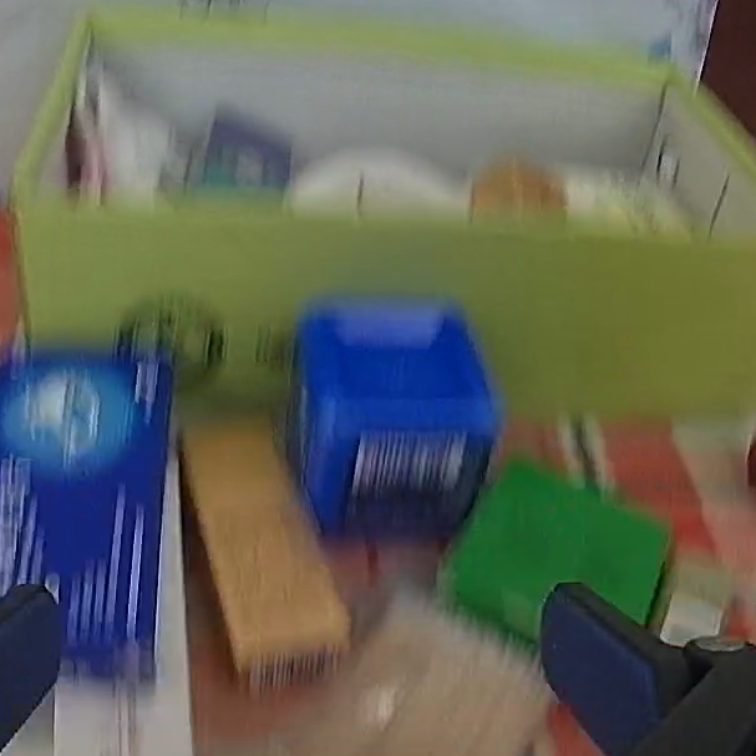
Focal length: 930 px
> Before grasping, the arm should get the long blue box at (65,510) into the image centre. Should the camera yaw right or left? Return JSON.
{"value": "left"}
> If the gripper is at the image centre, which way, right or left, must it move in the image to reach the long blue box at (65,510)? Return JSON.
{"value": "left"}
